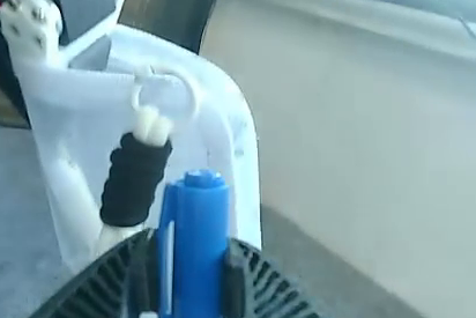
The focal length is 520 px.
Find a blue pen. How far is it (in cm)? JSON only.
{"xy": [195, 200], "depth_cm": 11.4}
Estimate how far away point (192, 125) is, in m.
0.17
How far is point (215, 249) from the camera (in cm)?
11.8
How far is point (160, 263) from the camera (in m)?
0.12
